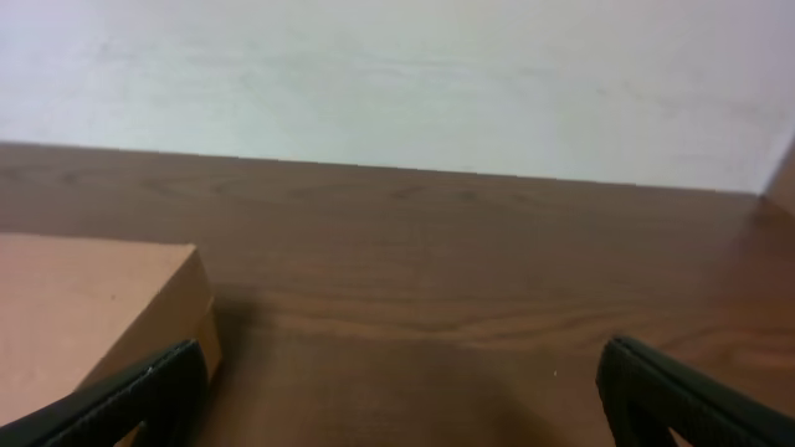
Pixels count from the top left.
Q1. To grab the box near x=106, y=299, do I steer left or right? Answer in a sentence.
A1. Measured against the claw, the box lies left.

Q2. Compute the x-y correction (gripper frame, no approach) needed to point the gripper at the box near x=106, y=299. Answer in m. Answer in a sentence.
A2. To center the box near x=106, y=299 on the tool axis, the gripper moves 0.144 meters to the left and 0.047 meters down.

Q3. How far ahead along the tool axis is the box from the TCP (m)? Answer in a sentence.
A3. Counting only the direction the gripper points, the box is ahead of the jaw tips by 0.092 meters.

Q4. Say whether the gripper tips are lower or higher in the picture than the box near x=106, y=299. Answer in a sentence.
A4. In the picture, the gripper tips appear lower than the box near x=106, y=299.

